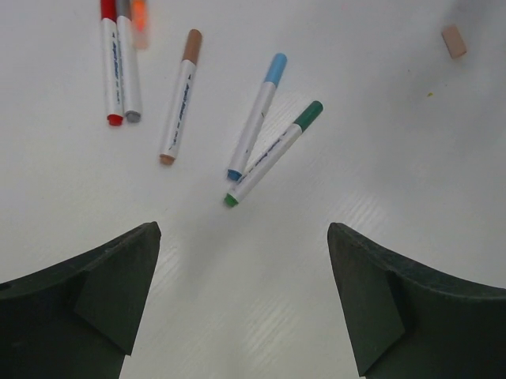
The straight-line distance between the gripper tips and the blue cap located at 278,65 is 18.7 cm.
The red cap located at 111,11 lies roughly 24.0 cm from the fingertips.
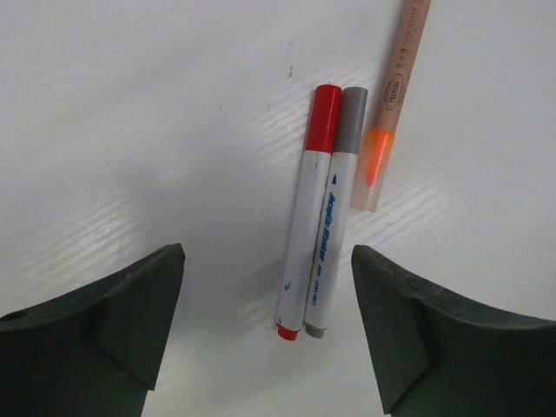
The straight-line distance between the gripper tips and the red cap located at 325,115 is 6.6 cm.
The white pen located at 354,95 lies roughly 8.1 cm from the fingertips.
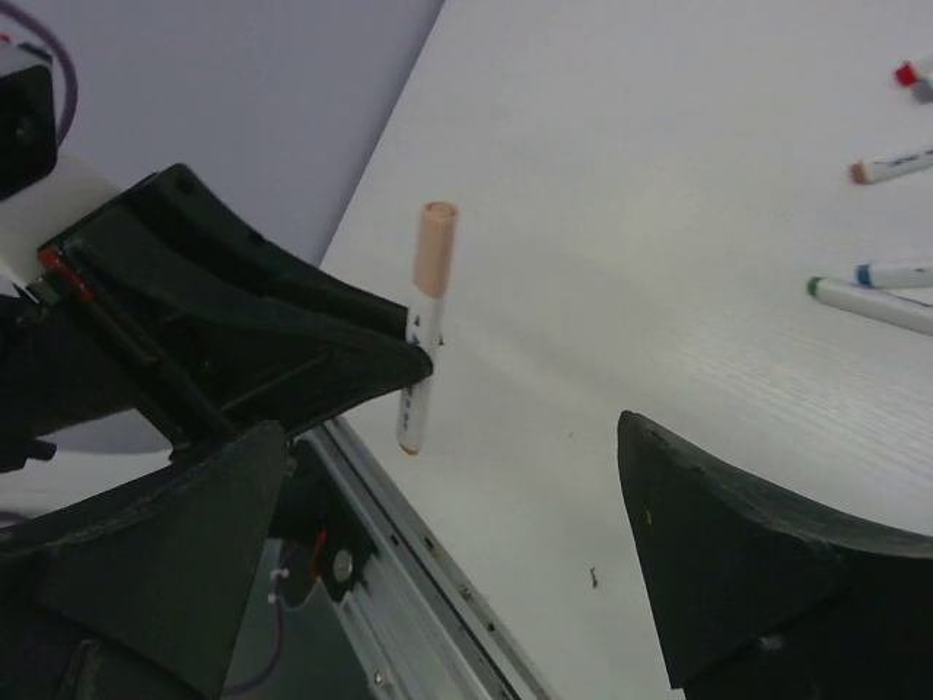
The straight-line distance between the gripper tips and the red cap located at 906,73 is 31.7 cm.
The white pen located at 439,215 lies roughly 7.7 cm from the fingertips.
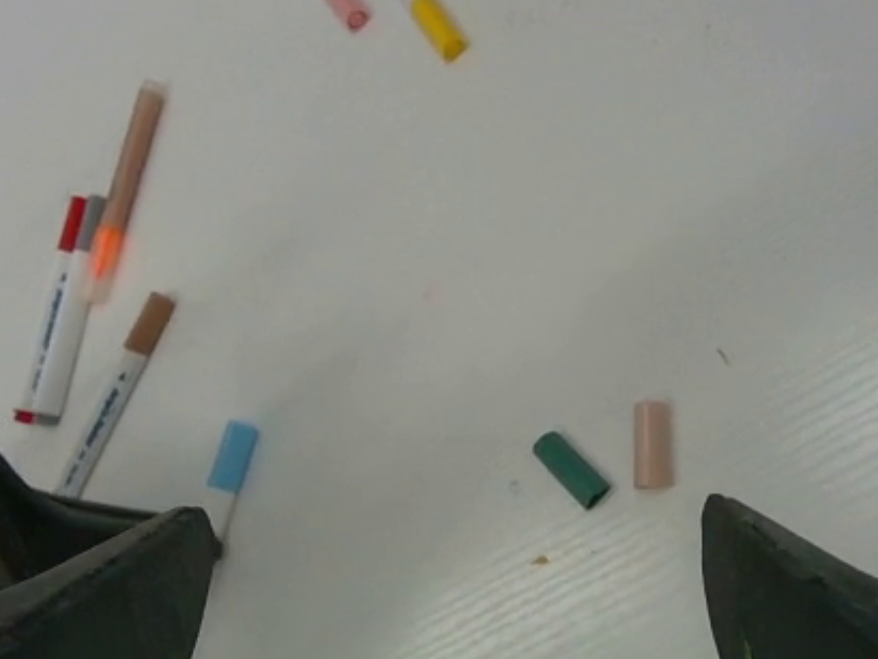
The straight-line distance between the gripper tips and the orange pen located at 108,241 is 35.4 cm.
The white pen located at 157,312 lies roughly 30.9 cm from the fingertips.
